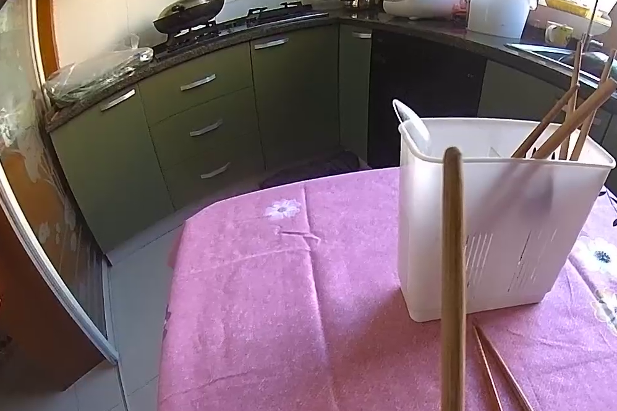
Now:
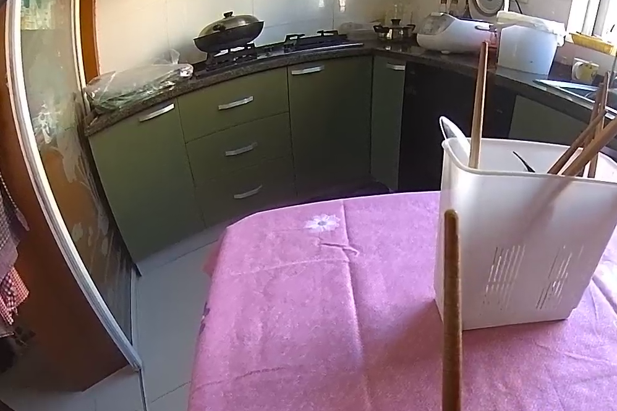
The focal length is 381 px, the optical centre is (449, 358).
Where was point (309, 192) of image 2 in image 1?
[278, 166]
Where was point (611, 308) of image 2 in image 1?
[587, 287]
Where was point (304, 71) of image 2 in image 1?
[267, 45]
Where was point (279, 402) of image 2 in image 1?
[246, 409]
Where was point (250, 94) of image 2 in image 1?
[213, 72]
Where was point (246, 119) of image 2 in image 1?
[210, 98]
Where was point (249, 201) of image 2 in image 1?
[217, 180]
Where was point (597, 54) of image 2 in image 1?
[572, 17]
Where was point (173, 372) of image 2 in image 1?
[150, 362]
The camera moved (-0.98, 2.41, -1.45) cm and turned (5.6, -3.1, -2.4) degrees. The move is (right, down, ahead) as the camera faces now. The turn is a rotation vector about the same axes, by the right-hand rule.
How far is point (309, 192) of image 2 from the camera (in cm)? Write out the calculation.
Match in image 1: (278, 166)
Lens distortion: too large to triangulate
Depth by eye ≈ 168.9 cm
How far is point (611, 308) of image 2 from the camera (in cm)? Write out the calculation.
Match in image 1: (587, 287)
Lens distortion: too large to triangulate
Depth by eye ≈ 39.3 cm
